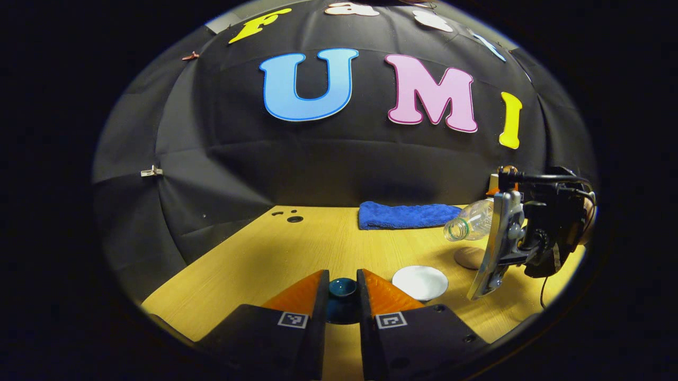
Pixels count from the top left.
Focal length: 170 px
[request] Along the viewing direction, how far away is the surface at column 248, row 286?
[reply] About 224 millimeters
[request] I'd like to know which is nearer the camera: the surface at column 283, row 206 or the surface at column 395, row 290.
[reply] The surface at column 395, row 290
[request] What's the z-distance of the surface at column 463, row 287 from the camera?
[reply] About 192 millimeters
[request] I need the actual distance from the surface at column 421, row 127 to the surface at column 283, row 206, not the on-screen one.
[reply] About 632 millimeters
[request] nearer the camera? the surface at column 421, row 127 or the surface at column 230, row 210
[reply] The surface at column 421, row 127
